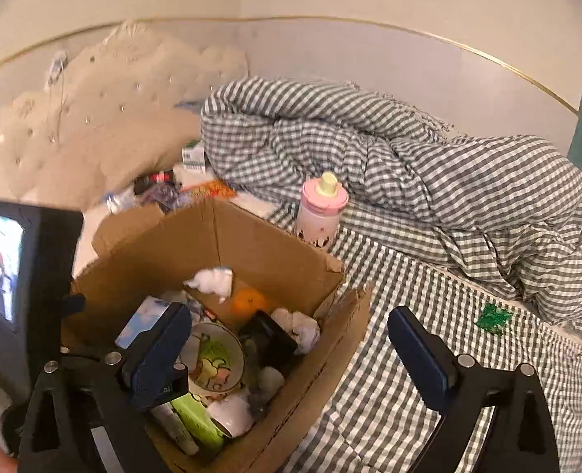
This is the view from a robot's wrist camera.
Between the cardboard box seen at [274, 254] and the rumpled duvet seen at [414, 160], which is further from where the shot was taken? rumpled duvet
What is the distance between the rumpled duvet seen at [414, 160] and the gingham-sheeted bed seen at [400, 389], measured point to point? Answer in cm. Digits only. 40.0
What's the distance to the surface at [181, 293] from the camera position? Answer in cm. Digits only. 35.7
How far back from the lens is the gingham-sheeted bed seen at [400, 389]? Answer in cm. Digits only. 28.6
